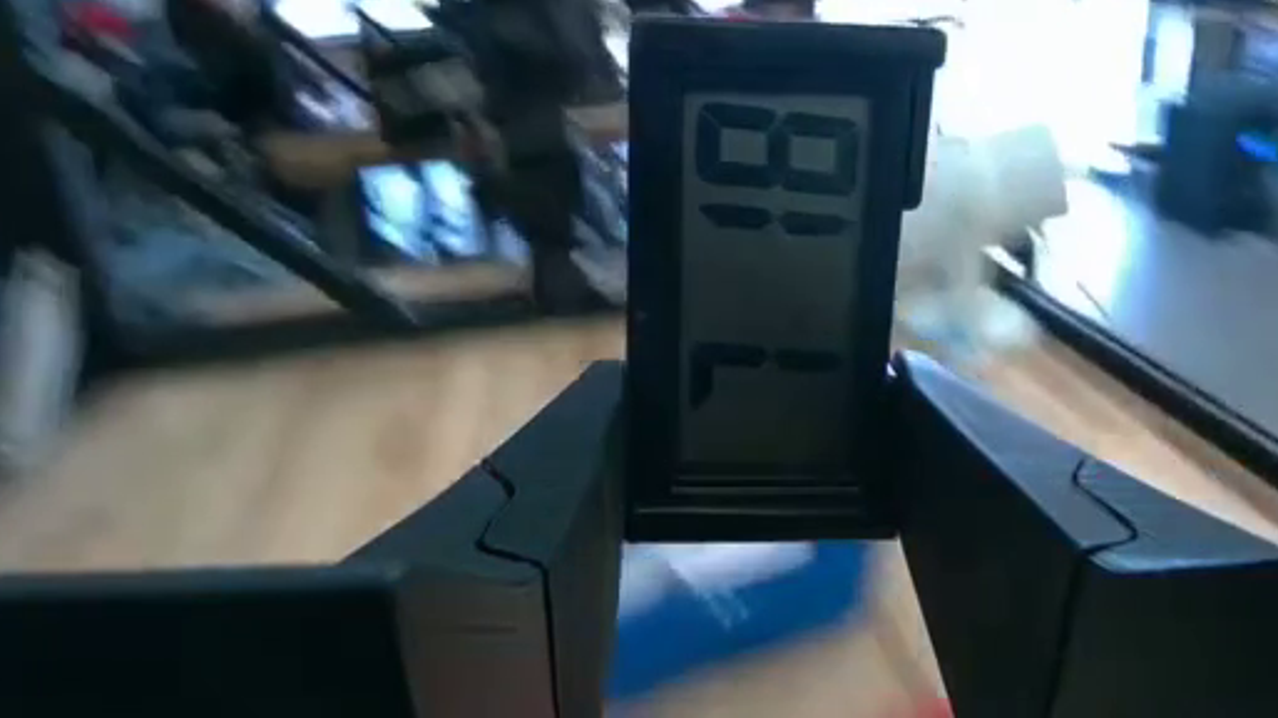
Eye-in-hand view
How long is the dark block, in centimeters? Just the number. 6
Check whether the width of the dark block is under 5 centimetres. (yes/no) yes
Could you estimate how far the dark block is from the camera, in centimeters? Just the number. 10
